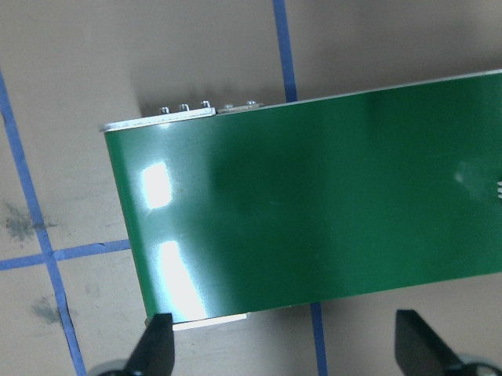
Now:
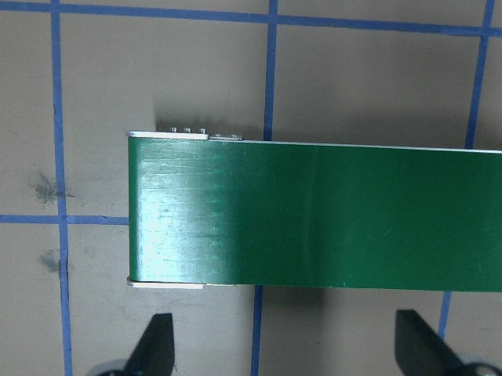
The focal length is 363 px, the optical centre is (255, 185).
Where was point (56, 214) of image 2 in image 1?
[39, 251]
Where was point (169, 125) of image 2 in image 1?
[158, 106]
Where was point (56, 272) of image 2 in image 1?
[56, 323]
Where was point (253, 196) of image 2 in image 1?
[293, 180]
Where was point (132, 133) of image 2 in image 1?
[109, 126]
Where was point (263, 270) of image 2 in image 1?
[325, 278]
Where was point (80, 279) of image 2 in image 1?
[88, 325]
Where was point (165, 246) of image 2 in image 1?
[185, 271]
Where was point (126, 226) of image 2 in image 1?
[131, 250]
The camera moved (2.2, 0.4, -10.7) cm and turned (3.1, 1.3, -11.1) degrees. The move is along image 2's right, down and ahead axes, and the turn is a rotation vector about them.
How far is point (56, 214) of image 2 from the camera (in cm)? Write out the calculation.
Same point in image 1: (39, 251)
Lens distortion: small
With the camera's turn undone = (39, 251) rotated by (-3.1, -1.3, 11.1) degrees = (15, 228)
Shift in x = 15 - 56 = -41 px
Pixels from centre = 15 - 255 = -240 px
Depth = (focal length · move right - pixels from centre · move ahead) / shift = (363 · 2.2 - (-240) · (-10.7)) / (-41) = (798.6 - 2568) / (-41) = -1769.4 / (-41) = 43.2 cm
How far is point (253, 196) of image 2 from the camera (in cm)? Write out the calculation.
Same point in image 1: (293, 180)
Lens distortion: small
With the camera's turn undone = (293, 180) rotated by (-3.1, -1.3, 11.1) degrees = (283, 206)
Shift in x = 283 - 253 = 30 px
Pixels from centre = 283 - 255 = 28 px
Depth = (focal length · move right - pixels from centre · move ahead) / shift = (363 · 2.2 - 28 · (-10.7)) / 30 = (798.6 - (-299.6)) / 30 = 1098.2 / 30 = 36.6 cm
